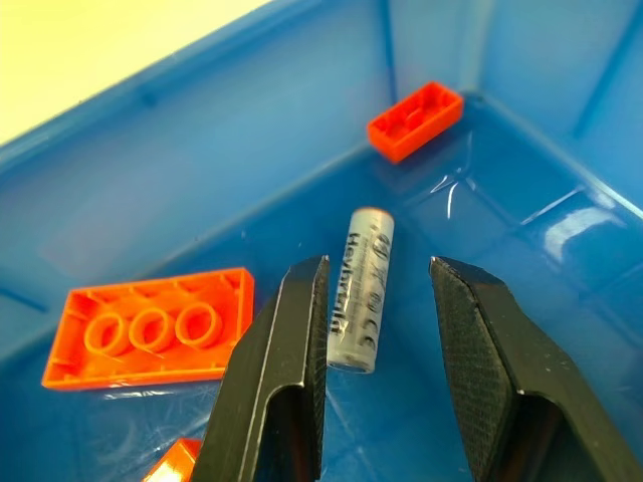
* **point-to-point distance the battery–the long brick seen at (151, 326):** 0.069 m.
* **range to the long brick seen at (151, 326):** 0.128 m.
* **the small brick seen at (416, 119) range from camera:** 0.152 m.
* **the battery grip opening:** 0.015 m.
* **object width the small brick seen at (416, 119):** 0.019 m.
